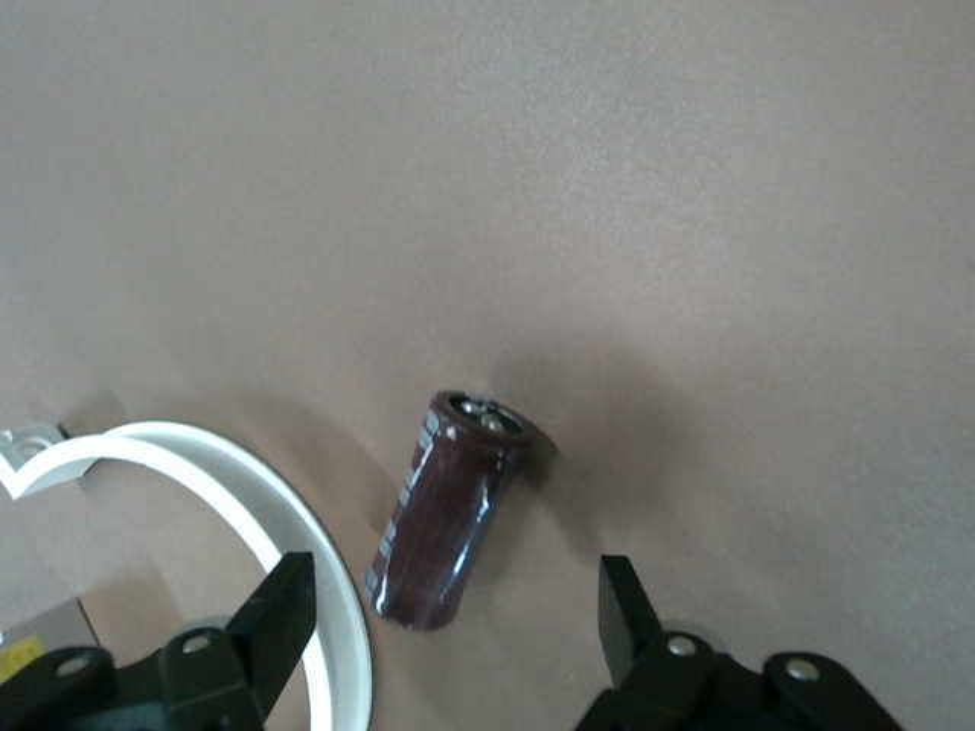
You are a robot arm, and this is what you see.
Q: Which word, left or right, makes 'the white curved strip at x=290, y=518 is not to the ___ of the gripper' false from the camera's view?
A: left
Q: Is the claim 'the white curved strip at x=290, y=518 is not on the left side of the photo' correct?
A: no
